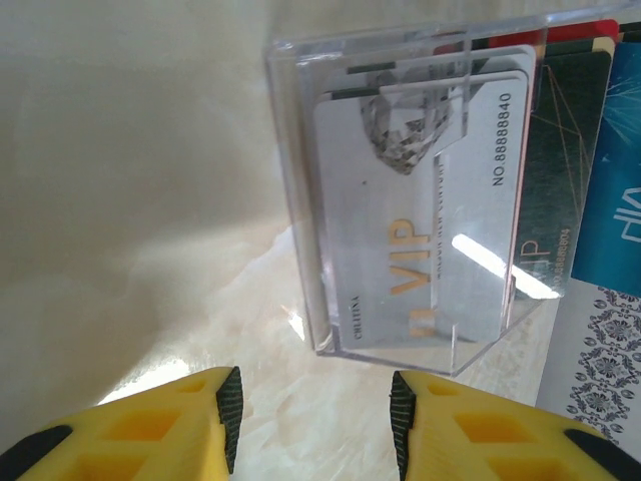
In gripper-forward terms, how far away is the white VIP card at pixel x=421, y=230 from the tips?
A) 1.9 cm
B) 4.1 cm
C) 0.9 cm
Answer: B)
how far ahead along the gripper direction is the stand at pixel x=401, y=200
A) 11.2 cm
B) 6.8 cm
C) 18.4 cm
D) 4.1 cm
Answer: D)
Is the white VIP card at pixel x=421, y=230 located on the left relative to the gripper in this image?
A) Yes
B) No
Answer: B)
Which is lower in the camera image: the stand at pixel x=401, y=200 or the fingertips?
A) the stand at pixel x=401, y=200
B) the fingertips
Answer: B)
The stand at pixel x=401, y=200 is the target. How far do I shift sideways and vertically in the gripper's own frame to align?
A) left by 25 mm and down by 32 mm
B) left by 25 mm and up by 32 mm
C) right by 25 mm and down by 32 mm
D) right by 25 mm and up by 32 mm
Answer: D)
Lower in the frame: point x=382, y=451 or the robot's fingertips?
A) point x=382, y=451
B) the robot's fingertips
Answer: A)
